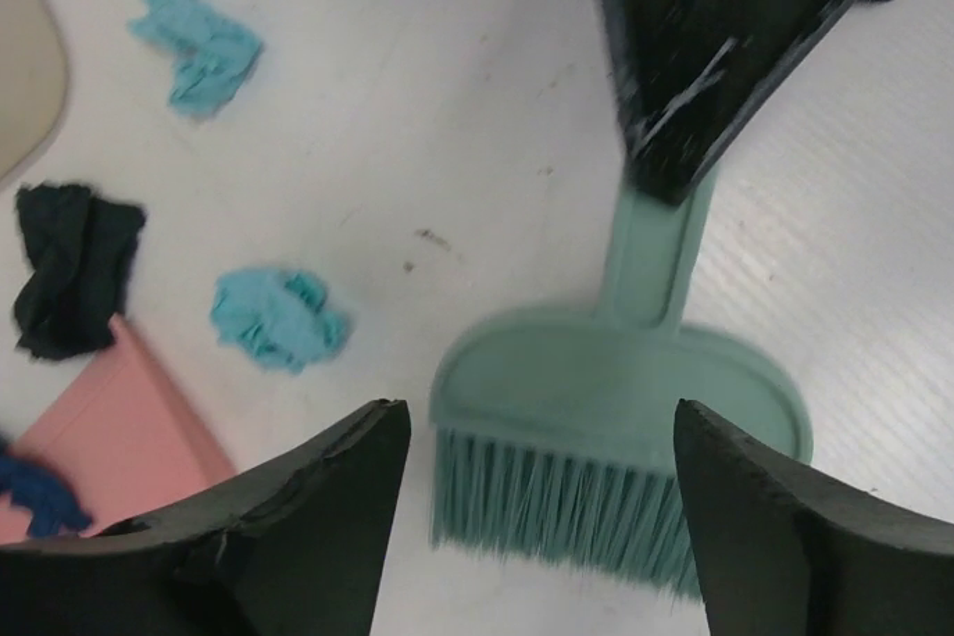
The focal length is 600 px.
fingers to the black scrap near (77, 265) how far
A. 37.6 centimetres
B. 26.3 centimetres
B

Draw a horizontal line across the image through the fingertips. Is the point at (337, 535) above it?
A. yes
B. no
B

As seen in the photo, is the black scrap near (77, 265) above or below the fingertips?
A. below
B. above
B

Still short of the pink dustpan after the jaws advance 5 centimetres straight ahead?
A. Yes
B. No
A

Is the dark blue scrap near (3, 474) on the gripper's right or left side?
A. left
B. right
A

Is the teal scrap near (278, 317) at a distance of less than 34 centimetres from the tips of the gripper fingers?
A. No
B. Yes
B

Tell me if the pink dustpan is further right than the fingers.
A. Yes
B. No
B

